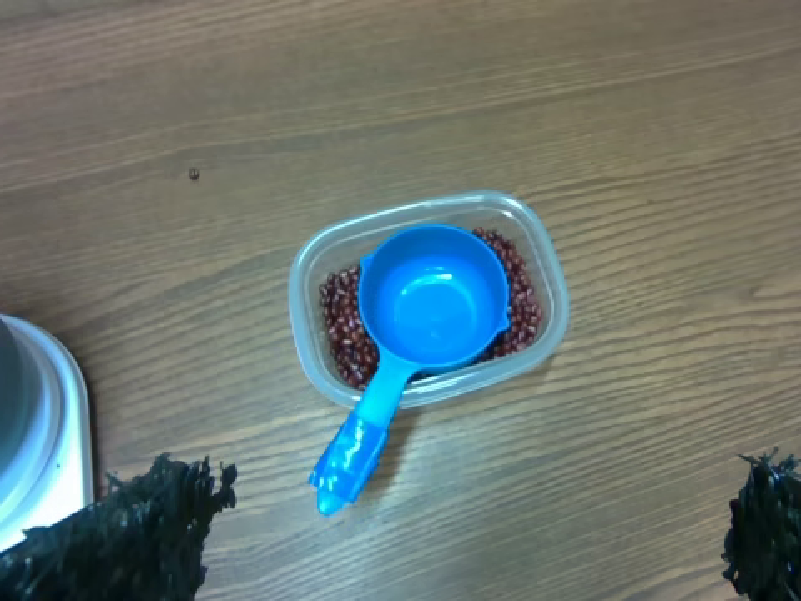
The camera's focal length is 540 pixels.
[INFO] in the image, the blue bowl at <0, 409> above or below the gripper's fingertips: above
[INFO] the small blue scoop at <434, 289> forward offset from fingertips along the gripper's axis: 257 mm
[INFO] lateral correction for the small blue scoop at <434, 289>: left
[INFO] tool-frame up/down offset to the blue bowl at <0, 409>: 91 mm down
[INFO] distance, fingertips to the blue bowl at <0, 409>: 295 mm
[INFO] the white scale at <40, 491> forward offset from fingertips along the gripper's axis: 162 mm
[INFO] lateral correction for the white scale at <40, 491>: left
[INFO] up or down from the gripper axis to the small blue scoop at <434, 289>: down
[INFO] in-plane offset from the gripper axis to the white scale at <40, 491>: 255 mm left; 160 mm down
